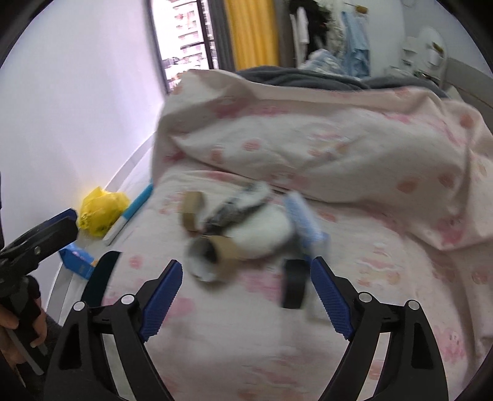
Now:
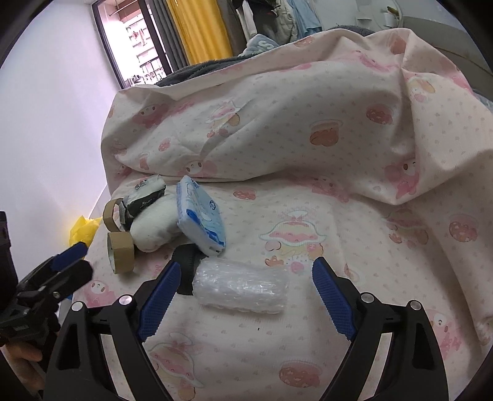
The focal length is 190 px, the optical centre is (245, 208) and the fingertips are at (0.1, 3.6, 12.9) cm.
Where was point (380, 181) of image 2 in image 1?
[431, 228]
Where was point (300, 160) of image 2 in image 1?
[382, 198]
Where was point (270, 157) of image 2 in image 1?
[363, 190]
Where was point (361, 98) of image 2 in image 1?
[441, 165]
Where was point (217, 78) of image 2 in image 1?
[320, 97]
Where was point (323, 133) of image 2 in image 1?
[408, 183]
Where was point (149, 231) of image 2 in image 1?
[263, 242]
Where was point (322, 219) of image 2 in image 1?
[398, 252]
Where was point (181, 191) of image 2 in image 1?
[298, 207]
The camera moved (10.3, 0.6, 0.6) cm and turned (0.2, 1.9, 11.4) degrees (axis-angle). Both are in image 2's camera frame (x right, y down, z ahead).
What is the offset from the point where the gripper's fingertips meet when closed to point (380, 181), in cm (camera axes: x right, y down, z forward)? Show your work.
In image 1: (431, 228)
Lens distortion: too large to triangulate
Depth by eye ≈ 15.7 cm
Right of the camera ≈ 13.8 cm
Down from the camera ≈ -2.7 cm
From the fingertips = (right, down, depth) - fingertips = (13.8, -2.7, 15.7) - (0.1, 3.6, 12.9) = (13.7, -6.3, 2.8) cm
Is that point where the fingertips would close? no
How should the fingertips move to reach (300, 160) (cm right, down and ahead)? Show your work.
In image 1: (382, 198)
Lens distortion: too large to triangulate
Depth by eye ≈ 19.3 cm
Right of the camera ≈ 5.9 cm
Down from the camera ≈ -5.1 cm
From the fingertips = (right, down, depth) - fingertips = (5.9, -5.1, 19.3) - (0.1, 3.6, 12.9) = (5.8, -8.7, 6.4) cm
Is that point where the fingertips would close? no
